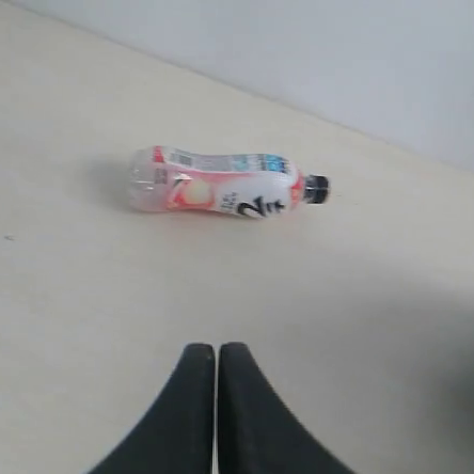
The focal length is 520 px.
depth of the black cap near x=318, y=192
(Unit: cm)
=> Roughly 55.6 centimetres.
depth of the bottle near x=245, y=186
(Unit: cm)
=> Roughly 52.1 centimetres.
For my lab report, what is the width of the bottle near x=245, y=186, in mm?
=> roughly 58 millimetres
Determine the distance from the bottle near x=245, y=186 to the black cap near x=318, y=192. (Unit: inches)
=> Roughly 3.4 inches.
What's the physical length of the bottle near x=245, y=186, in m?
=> My estimate is 0.207 metres.
